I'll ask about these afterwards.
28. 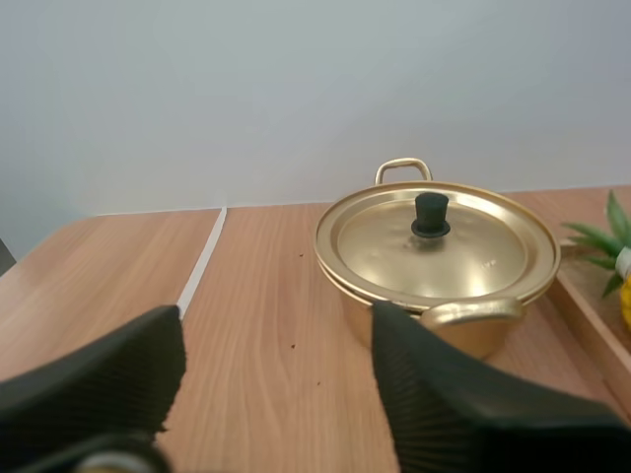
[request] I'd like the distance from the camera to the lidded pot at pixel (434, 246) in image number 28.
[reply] 26.3 centimetres
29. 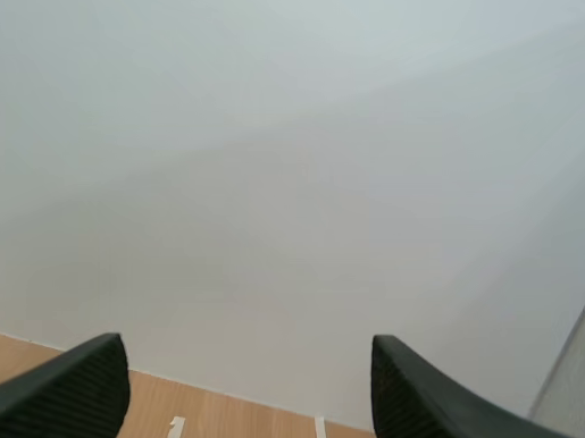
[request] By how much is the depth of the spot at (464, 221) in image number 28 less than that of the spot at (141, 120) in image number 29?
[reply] 15.5 centimetres
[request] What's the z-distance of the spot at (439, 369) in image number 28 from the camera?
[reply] 7.7 centimetres
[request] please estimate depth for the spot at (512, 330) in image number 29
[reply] 52.0 centimetres
